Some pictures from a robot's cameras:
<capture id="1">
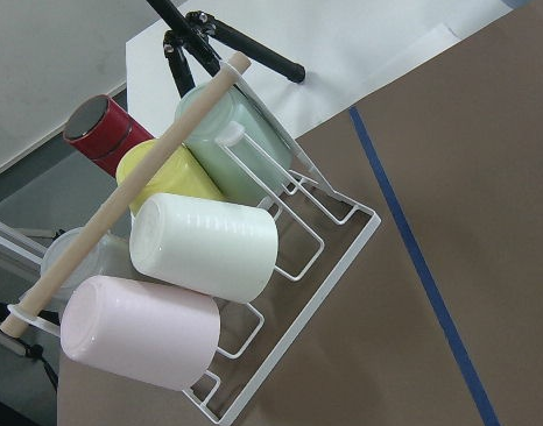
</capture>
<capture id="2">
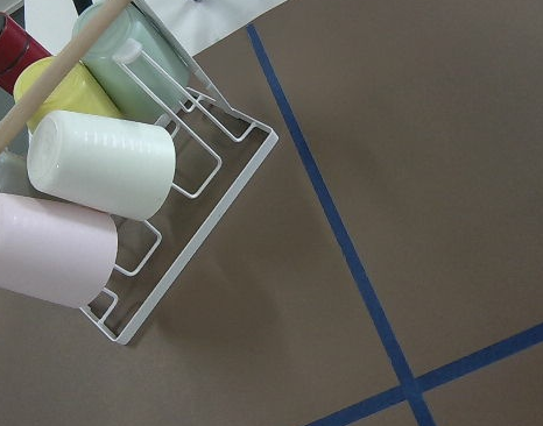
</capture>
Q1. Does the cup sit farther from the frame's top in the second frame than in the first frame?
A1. No

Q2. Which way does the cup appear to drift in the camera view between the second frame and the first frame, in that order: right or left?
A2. Right

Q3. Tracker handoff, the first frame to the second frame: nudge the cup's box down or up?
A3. Up

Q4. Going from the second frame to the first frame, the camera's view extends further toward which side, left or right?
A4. Left

